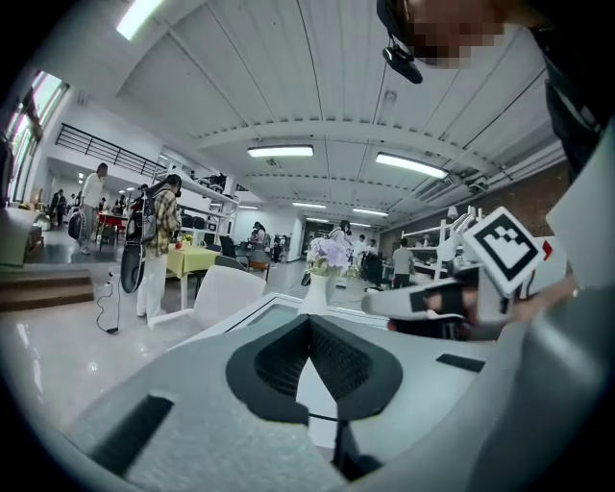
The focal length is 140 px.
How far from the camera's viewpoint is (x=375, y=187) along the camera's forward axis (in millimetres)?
3457

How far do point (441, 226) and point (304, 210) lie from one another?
3805mm

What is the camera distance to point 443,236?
2.256 metres

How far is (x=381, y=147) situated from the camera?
203.0 centimetres

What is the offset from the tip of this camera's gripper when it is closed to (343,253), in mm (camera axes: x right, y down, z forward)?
(88, -24, 275)

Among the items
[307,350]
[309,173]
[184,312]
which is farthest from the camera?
[309,173]

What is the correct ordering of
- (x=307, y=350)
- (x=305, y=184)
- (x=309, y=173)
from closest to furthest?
(x=307, y=350) < (x=309, y=173) < (x=305, y=184)

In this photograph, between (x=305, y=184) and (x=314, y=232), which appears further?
(x=314, y=232)

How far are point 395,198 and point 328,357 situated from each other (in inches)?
182.86

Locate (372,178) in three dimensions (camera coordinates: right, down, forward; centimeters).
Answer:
(152.6, -152.4, 311.0)

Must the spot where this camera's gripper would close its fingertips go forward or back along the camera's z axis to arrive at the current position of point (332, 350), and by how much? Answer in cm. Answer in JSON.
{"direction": "back", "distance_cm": 3.5}

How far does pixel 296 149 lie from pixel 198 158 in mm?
2282

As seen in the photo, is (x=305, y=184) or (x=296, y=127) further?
(x=305, y=184)

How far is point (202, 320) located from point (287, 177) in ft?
12.202

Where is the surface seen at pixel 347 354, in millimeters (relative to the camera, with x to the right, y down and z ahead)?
(21, 59, 64)

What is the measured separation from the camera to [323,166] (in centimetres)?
300.9

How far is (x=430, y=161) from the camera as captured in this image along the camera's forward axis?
1.940 meters

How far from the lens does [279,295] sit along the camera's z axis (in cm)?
71.3

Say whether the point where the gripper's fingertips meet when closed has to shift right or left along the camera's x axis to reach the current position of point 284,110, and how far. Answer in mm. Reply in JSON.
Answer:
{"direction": "left", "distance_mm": 329}

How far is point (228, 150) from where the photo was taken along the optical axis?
2.593 meters

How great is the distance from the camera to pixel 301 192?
4.503m

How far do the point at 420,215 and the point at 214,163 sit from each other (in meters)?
5.810

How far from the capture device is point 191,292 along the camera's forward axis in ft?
6.434

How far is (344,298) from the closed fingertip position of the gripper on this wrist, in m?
3.131

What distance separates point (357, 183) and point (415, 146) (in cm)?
187.3

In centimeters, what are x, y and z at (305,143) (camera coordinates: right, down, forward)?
(-5.1, -177.4, 230.6)

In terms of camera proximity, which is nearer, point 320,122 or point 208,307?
point 208,307
